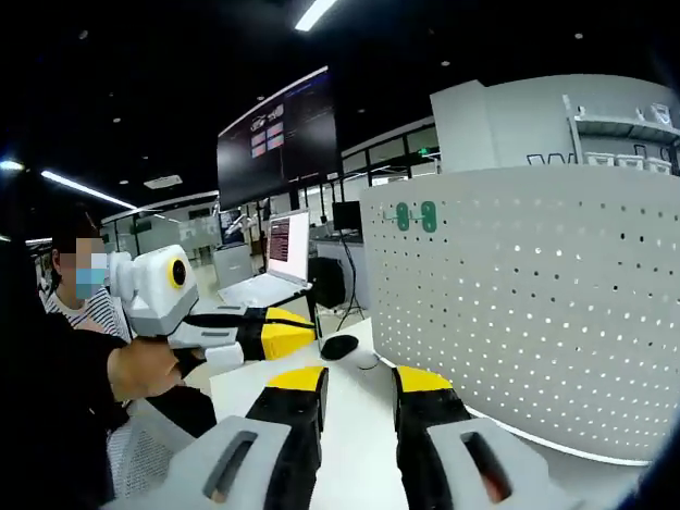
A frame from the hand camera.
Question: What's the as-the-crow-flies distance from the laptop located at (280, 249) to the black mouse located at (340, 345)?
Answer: 46.5 centimeters

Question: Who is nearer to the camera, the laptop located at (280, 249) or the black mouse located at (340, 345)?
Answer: the black mouse

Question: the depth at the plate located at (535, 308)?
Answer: 18.3 centimeters

